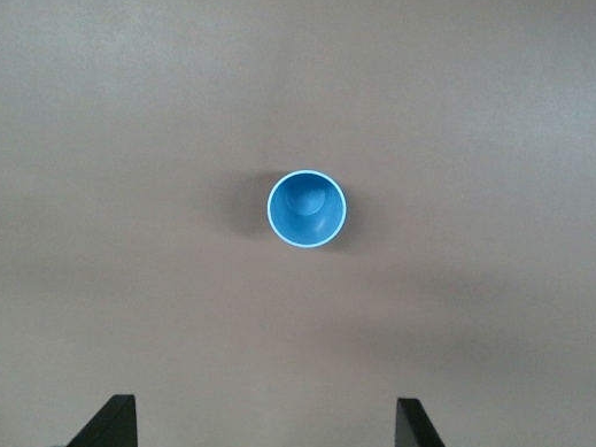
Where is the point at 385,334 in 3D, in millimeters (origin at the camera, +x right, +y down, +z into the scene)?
(116, 148, 582)

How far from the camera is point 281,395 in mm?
600

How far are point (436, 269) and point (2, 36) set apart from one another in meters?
0.583

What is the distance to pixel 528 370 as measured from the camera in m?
0.590

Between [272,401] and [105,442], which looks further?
[272,401]

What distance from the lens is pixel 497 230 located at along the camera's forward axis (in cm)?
55.4

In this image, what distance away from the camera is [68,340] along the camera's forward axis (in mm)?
586

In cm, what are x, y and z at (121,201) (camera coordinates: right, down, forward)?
(-21.8, -2.7, 55.0)

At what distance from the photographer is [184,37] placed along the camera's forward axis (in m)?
0.513

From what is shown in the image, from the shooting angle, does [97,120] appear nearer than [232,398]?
Yes

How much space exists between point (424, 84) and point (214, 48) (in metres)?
0.245

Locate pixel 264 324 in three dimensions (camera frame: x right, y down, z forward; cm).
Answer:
(-4.4, 13.3, 58.0)

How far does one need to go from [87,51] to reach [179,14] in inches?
4.51

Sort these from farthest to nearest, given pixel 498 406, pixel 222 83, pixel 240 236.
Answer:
pixel 498 406, pixel 240 236, pixel 222 83

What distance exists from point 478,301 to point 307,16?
0.407 metres

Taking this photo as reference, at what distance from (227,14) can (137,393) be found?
1.638 ft

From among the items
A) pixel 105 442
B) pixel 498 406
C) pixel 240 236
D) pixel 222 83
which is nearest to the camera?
pixel 105 442

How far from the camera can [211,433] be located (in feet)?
2.010

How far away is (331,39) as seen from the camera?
20.19 inches

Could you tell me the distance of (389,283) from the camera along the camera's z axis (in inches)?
22.37

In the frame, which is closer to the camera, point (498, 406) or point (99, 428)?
point (99, 428)

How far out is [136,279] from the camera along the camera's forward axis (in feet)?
1.867

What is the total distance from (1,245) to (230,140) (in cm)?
32.3
